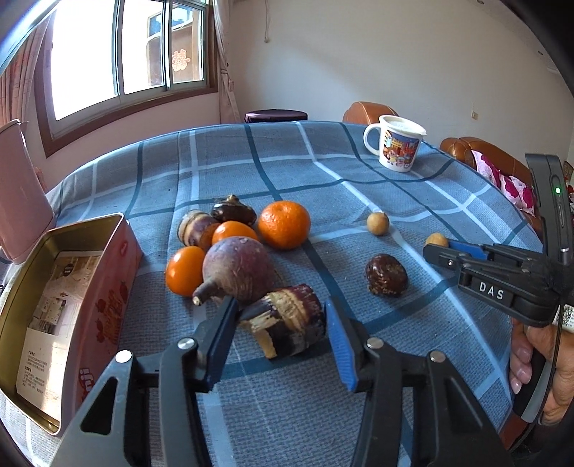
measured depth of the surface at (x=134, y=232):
21.9 cm.
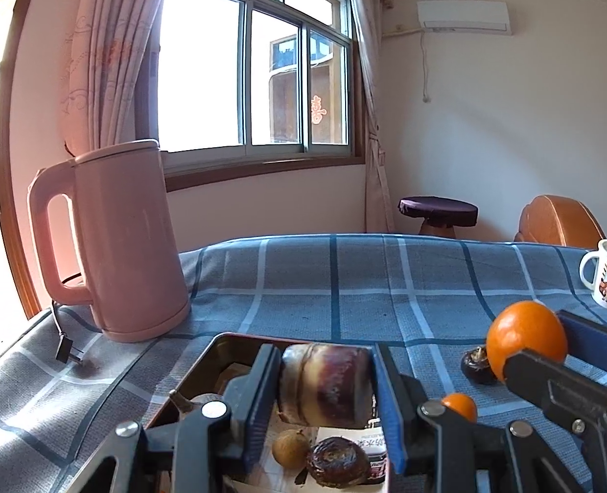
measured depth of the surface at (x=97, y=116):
69.9 cm.
